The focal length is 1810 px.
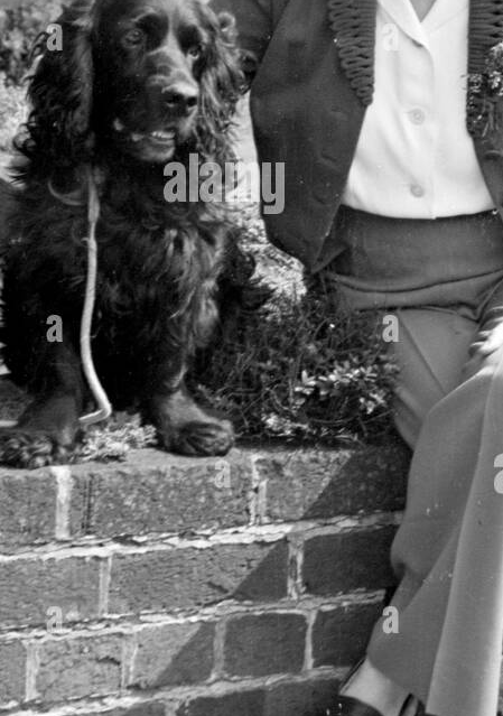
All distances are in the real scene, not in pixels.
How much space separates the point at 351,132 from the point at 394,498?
25.9 inches

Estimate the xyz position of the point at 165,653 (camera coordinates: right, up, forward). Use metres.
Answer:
(-0.15, -0.50, 3.13)

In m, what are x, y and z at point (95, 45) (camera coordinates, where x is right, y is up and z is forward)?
(-0.25, 0.50, 2.88)

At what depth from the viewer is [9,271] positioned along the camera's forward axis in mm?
3085

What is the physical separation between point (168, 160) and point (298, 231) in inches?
18.4

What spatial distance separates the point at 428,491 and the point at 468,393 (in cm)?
19

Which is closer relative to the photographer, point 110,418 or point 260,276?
point 110,418

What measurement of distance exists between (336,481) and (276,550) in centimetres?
16

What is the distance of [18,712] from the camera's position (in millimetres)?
3045

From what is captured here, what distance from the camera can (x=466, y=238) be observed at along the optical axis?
3265 millimetres

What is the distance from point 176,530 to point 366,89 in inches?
34.1

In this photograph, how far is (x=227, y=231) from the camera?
3.13 m

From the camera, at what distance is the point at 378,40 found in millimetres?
3271

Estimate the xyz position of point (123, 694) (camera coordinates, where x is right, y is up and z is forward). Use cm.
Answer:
(-22, -57, 311)

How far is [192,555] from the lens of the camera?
308cm

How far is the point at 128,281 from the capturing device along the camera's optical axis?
295cm

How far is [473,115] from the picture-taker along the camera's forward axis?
10.5ft

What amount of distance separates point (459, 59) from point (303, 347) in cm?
59

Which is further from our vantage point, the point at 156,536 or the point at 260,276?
the point at 260,276

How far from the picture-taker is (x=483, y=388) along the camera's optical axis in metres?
2.96
